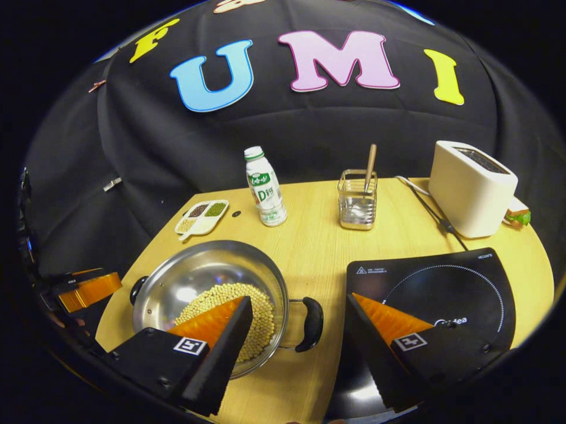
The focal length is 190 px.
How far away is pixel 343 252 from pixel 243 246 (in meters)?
0.186

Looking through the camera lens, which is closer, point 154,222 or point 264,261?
point 264,261

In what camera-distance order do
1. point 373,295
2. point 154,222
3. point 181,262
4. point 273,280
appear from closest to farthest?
1. point 373,295
2. point 273,280
3. point 181,262
4. point 154,222

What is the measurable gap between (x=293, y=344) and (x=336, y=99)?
0.715m

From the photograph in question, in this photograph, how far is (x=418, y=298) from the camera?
172 millimetres

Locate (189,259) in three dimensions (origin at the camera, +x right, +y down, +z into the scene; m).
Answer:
(-0.177, 0.100, 0.318)

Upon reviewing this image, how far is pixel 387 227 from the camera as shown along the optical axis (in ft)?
1.185

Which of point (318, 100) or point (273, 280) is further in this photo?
point (318, 100)

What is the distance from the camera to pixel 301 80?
47.2 cm

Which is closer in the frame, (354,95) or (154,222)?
(354,95)

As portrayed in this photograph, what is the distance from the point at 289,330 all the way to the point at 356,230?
262mm

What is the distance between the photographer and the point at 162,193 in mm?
773

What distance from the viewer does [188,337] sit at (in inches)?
2.93

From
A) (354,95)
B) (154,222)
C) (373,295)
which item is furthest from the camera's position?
(154,222)

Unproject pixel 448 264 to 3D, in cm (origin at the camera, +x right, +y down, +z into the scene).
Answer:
(24.1, 8.7, 19.0)

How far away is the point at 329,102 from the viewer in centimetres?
51.3

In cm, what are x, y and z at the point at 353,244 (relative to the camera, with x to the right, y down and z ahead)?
(13.8, 7.1, 35.1)

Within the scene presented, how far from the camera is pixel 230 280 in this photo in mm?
306

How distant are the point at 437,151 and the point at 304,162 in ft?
1.492

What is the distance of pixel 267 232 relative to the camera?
44.3 cm

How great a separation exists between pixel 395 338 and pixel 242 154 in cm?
73.1

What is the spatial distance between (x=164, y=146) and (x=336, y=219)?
2.427ft

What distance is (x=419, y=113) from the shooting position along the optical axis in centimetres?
45.3
